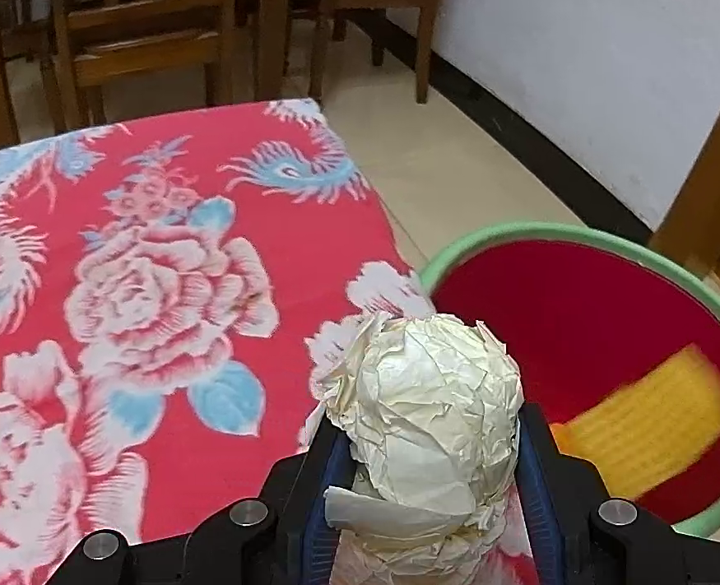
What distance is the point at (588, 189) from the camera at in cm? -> ~122 cm.
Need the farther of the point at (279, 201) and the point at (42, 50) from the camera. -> The point at (42, 50).
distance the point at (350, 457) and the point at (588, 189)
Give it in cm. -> ~131 cm.
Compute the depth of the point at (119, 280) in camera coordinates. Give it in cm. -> ~25 cm.
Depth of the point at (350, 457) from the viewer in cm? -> ~10 cm.
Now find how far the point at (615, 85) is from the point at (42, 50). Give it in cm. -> ~147 cm.
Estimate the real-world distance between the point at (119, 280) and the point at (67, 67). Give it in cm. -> ~84 cm.
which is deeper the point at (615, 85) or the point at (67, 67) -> The point at (615, 85).
